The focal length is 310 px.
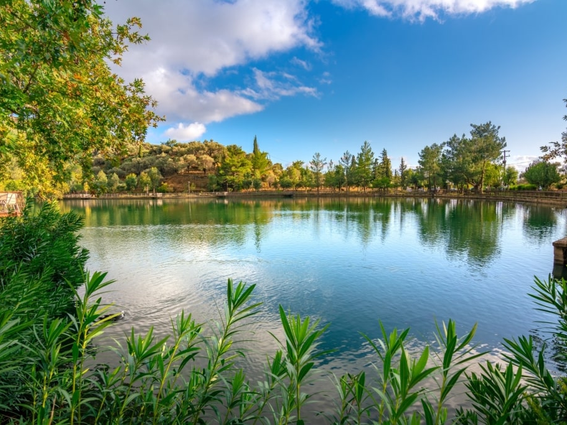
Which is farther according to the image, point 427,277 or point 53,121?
point 427,277

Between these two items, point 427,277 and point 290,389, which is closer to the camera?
point 290,389

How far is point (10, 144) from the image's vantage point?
513 centimetres

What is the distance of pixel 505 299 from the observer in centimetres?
1044

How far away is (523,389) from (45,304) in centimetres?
591

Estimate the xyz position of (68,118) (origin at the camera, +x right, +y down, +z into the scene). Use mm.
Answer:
(-3991, -1746, 5734)

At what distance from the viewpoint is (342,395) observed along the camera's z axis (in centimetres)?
299

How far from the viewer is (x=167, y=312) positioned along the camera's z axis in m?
9.54

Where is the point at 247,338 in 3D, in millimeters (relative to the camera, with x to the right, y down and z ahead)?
(-936, 3276, 8013)

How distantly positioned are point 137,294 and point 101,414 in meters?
8.36

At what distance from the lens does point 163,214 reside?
134 feet

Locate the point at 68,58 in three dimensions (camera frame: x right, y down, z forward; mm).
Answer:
(-3376, -2410, 4838)

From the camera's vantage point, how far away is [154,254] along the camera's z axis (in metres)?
17.6

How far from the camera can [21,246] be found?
21.8 feet

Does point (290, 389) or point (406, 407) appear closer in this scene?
point (406, 407)

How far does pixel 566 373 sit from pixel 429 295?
15.3 ft

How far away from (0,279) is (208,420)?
4.03 m

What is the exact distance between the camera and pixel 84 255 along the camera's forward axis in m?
8.66

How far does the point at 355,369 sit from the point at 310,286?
5449 millimetres

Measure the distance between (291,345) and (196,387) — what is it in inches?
60.5

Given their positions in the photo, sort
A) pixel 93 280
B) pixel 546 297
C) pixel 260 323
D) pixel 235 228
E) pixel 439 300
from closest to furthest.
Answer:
pixel 93 280 < pixel 546 297 < pixel 260 323 < pixel 439 300 < pixel 235 228

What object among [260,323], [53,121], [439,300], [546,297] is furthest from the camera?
[439,300]

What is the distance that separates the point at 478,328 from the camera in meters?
8.48
